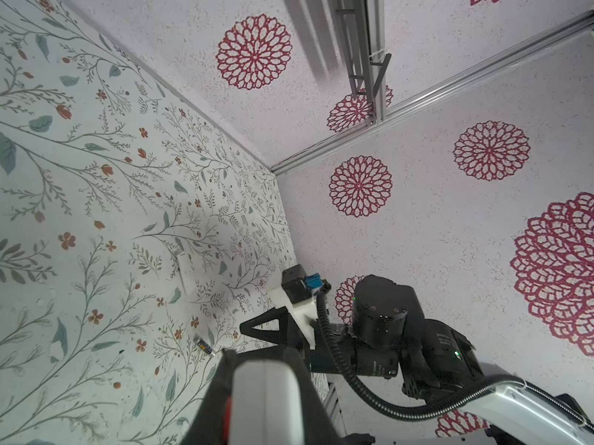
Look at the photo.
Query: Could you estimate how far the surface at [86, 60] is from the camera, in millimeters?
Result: 310
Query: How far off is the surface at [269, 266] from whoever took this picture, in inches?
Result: 26.1
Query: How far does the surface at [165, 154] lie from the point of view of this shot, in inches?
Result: 16.0
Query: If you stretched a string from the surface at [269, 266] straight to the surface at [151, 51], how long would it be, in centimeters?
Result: 51.6
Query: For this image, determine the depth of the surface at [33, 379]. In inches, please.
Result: 6.9
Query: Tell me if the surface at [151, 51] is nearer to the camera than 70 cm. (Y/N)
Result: Y
